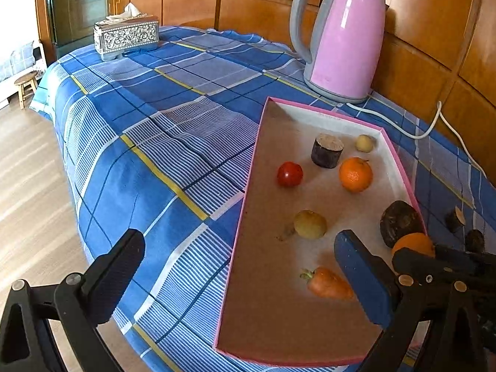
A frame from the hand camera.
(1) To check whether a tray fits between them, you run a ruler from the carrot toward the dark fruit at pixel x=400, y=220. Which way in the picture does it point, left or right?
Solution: Right.
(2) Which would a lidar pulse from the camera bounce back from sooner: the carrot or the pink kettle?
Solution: The carrot.
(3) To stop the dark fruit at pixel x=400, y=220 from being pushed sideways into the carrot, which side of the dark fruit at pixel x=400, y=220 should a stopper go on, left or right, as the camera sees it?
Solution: Left.
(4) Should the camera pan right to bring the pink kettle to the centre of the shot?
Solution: Yes.
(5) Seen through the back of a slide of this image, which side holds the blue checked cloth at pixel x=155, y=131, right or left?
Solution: Right.
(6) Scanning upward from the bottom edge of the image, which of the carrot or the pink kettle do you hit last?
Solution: The pink kettle.
